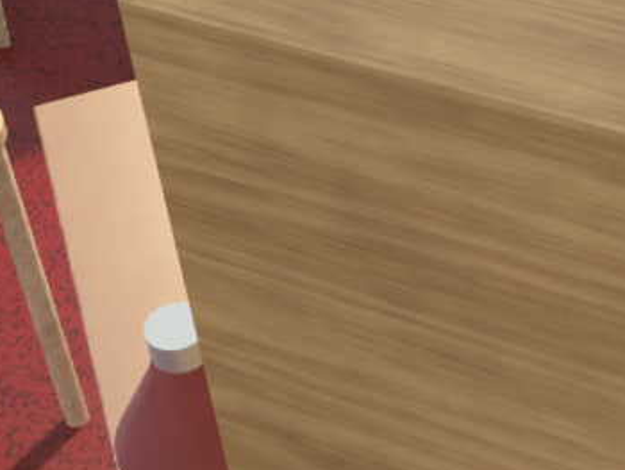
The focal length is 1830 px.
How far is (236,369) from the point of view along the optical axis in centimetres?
67.8

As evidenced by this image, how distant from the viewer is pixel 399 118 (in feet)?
1.774

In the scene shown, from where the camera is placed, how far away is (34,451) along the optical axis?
212.0 cm

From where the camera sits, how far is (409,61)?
53.2 centimetres

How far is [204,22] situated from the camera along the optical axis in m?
0.556

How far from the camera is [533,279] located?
55.9cm
